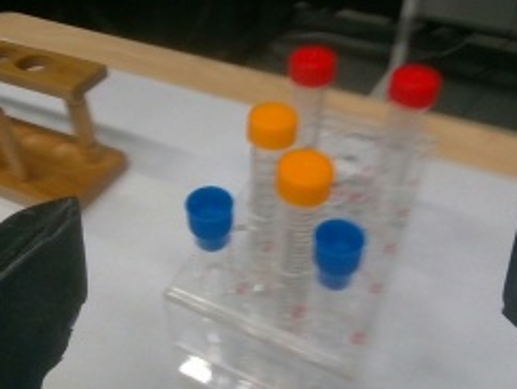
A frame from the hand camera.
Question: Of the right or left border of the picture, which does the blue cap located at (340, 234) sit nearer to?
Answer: Right

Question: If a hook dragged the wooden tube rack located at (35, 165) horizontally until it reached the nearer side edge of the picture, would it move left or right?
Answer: Left

